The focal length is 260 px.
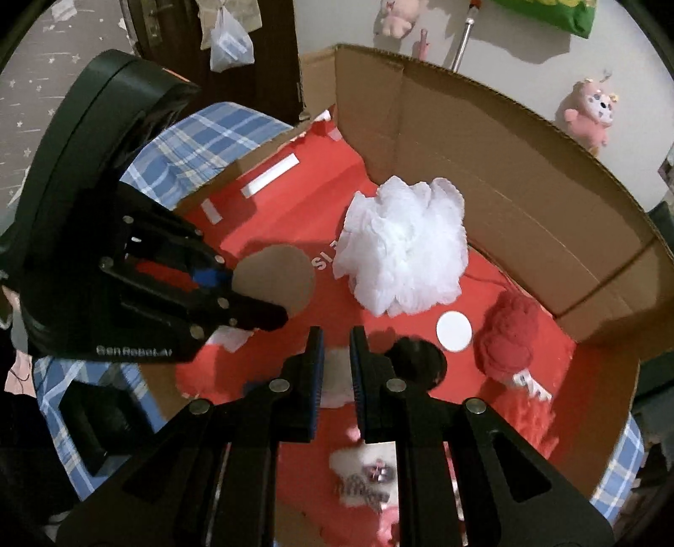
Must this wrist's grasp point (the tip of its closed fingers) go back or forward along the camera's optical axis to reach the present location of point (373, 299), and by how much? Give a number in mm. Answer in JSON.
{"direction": "forward", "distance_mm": 24}

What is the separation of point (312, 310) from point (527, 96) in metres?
0.996

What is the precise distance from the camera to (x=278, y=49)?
1.001 m

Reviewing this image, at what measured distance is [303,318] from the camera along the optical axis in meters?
0.191

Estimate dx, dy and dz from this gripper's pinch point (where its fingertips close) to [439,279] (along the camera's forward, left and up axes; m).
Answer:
(0.017, -0.061, 0.030)

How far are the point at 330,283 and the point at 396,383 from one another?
0.131 meters

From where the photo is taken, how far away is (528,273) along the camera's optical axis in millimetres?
178

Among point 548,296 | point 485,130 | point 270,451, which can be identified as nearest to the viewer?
point 270,451

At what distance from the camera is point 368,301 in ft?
0.509

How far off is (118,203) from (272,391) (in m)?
0.134

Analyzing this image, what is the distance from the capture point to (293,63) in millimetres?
1138

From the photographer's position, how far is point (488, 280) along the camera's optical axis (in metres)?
0.198

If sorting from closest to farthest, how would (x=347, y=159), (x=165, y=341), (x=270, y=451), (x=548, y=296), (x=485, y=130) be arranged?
1. (x=270, y=451)
2. (x=165, y=341)
3. (x=485, y=130)
4. (x=548, y=296)
5. (x=347, y=159)

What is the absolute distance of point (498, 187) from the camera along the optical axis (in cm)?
15.5

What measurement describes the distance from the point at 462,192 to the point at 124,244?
23.3cm

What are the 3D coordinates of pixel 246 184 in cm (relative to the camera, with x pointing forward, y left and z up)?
(20.2, 7.4, 7.1)

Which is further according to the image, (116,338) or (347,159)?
(347,159)

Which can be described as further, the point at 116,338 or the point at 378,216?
the point at 378,216

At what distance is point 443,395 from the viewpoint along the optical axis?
159mm

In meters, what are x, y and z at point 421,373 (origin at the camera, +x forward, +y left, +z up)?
(0.139, -0.051, -0.062)

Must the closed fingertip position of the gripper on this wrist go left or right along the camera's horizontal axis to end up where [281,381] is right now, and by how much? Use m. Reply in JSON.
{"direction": "left", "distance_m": 0.019}

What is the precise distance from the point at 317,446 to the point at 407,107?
25.2 cm

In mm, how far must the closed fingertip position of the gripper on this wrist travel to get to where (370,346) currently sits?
58

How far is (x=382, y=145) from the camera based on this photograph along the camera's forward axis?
0.692ft

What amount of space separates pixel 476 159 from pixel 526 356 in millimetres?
146

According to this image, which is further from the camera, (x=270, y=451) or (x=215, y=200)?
(x=215, y=200)

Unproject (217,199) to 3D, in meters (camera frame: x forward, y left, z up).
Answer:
(0.189, 0.094, 0.055)
